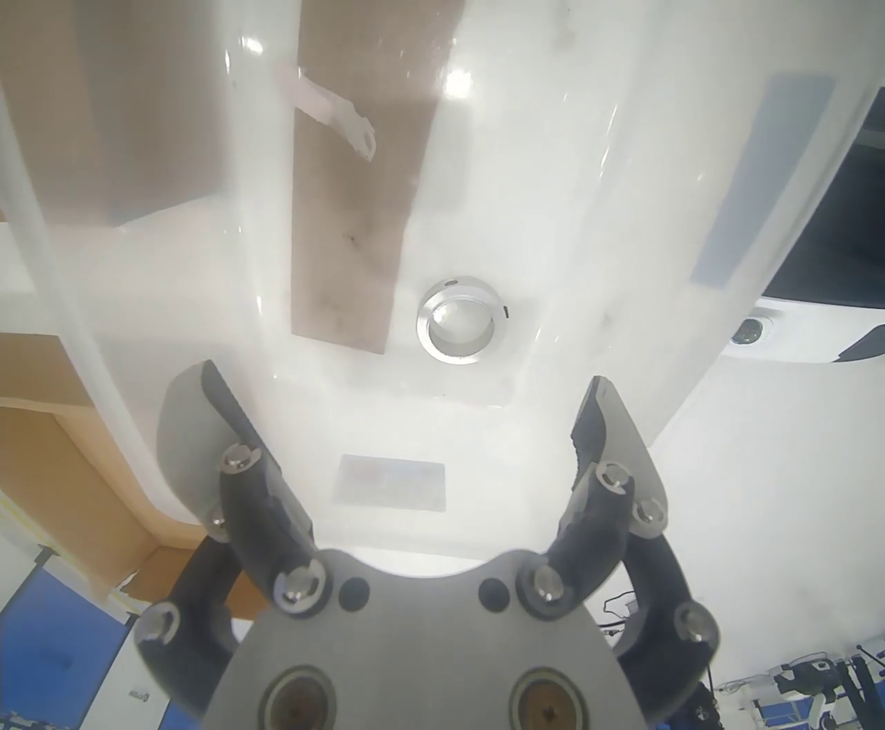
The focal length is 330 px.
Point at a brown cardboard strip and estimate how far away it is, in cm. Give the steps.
Position in the image: (359, 206)
Edge pixels: (294, 147), (419, 177)
Size in pixels = √((419 - 294)² + (177 - 147)²) = 129 px
Real size ≈ 5.9 cm
Depth = focal length · real size / size in pixels = 330 · 5.9 / 129 = 15.1 cm
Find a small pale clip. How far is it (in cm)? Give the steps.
Position in the image: (338, 122)
Edge pixels: (274, 68), (376, 145)
Size in pixels = √((376 - 274)² + (145 - 68)²) = 128 px
Real size ≈ 5.2 cm
Depth = focal length · real size / size in pixels = 330 · 5.2 / 128 = 13.4 cm
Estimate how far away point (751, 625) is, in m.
1.94
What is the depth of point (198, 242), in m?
0.15
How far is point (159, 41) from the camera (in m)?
0.10
